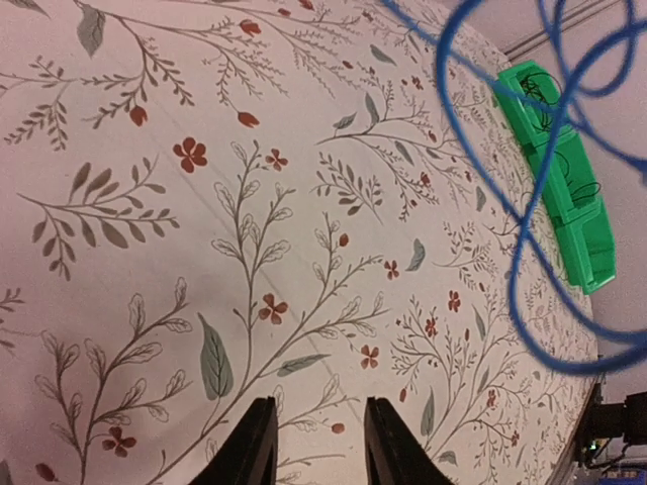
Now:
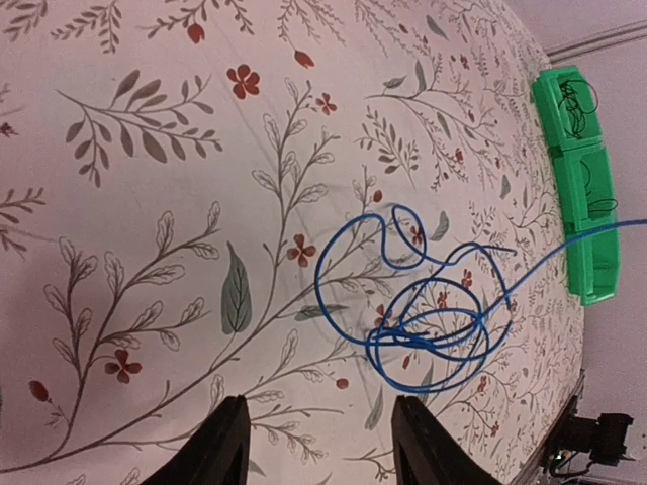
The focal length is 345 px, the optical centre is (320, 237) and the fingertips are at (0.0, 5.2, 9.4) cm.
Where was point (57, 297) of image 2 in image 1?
[48, 386]
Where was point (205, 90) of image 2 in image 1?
[155, 170]
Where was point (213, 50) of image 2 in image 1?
[157, 128]
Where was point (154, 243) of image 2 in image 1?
[128, 325]
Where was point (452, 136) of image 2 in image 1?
[415, 162]
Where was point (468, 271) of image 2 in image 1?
[454, 292]
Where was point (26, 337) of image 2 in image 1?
[26, 425]
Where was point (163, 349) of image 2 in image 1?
[153, 421]
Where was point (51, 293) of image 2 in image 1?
[42, 383]
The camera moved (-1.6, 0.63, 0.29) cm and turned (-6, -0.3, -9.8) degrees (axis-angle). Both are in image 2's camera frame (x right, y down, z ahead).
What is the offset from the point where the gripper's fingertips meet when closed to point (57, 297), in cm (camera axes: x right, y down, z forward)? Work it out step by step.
Same point in image 1: (48, 386)
Lens distortion: too large to triangulate
Depth ≈ 8.9 cm
Right of the camera ≈ -8.7 cm
Down from the camera ≈ 2.0 cm
From the fingertips = (right, down, depth) - fingertips = (-8.7, 2.0, 8.9) - (0.0, 5.2, 9.4) = (-8.7, -3.2, -0.5) cm
Is that point where the fingertips would close? no
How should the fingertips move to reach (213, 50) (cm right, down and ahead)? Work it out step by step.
Same point in image 1: (157, 128)
Lens distortion: too large to triangulate
Depth ≈ 12.9 cm
Right of the camera ≈ -4.6 cm
Down from the camera ≈ -8.1 cm
From the fingertips = (right, down, depth) - fingertips = (-4.6, -8.1, 12.9) - (0.0, 5.2, 9.4) = (-4.6, -13.3, 3.5) cm
Is that point where the fingertips would close? no
